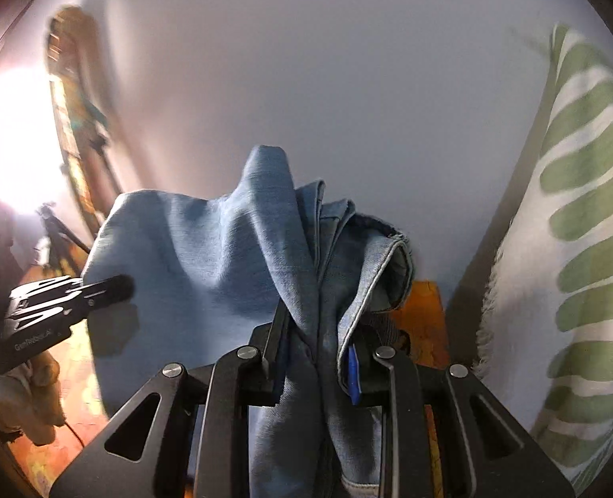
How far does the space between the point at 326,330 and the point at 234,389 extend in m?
0.051

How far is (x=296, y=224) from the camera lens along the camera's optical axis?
11.9 cm

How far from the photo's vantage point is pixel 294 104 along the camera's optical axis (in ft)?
0.694

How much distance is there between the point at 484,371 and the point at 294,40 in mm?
400

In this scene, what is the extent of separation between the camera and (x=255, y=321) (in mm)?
144

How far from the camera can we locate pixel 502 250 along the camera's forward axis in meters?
0.231

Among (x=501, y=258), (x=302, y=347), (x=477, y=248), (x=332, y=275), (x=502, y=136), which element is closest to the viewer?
(x=302, y=347)

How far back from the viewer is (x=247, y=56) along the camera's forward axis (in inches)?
7.05

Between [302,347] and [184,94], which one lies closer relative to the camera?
[302,347]

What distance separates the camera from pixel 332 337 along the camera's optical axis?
0.100 metres

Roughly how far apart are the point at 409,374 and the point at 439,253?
295 millimetres

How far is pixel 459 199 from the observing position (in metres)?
0.250

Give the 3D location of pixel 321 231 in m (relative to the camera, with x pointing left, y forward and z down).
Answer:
(-0.008, 0.124, -0.009)

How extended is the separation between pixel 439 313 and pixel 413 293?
2.15 inches

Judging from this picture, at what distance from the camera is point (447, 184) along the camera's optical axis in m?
0.240

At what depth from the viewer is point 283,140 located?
0.241m

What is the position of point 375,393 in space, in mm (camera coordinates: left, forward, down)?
(-22, 66, 46)

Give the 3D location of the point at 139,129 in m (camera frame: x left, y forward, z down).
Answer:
(0.226, 0.244, -0.159)

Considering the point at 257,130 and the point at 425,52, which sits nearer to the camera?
the point at 425,52

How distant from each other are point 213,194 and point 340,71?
0.710 ft

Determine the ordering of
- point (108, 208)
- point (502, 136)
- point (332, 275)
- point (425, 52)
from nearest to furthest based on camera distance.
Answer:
point (332, 275) < point (425, 52) < point (502, 136) < point (108, 208)

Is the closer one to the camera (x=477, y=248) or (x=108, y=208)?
(x=477, y=248)

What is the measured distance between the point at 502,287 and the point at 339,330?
0.765 feet
